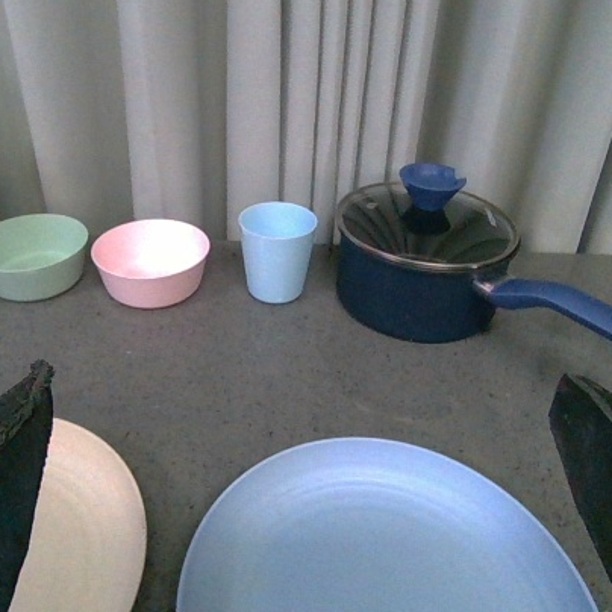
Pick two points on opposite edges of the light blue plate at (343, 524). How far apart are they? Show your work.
Actual span: about 20.4 cm
Edges: (200, 524), (541, 524)
Apparent span = 541 - 200 = 341 px
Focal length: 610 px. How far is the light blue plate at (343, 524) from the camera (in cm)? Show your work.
Depth = focal length * actual span / apparent span = 610 * 20.4 / 341 = 36.5 cm
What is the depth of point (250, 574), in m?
0.348
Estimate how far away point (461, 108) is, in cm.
63.8
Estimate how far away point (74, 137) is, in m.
0.672
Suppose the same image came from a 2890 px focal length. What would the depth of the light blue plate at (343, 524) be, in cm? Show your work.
Depth = focal length * actual span / apparent span = 2890 * 20.4 / 341 = 172.9 cm
